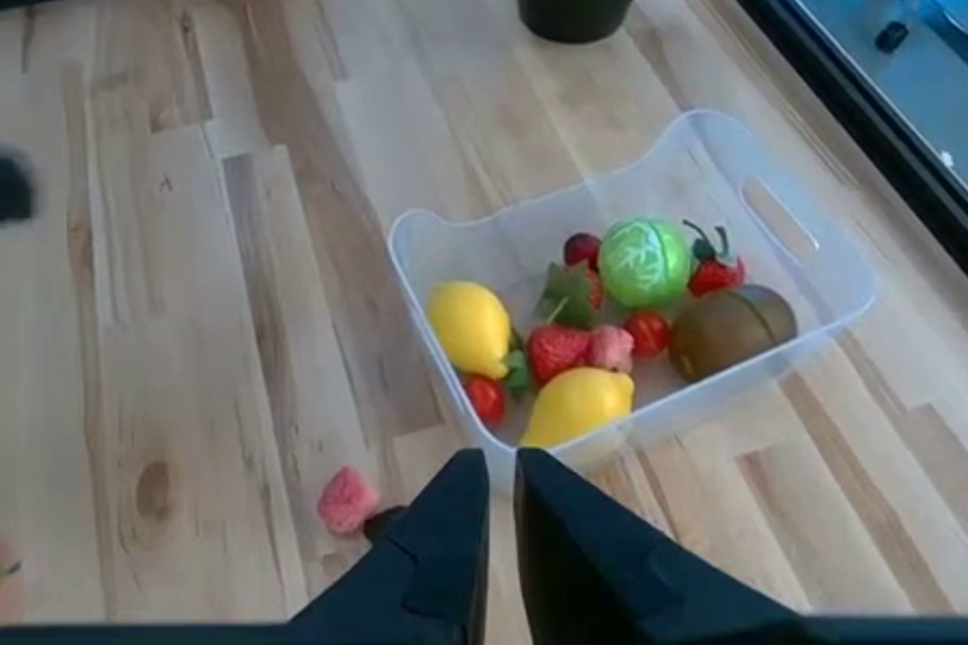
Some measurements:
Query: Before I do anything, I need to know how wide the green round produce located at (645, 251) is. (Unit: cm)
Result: 5.1 centimetres
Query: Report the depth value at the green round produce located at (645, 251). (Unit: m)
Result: 0.362 metres
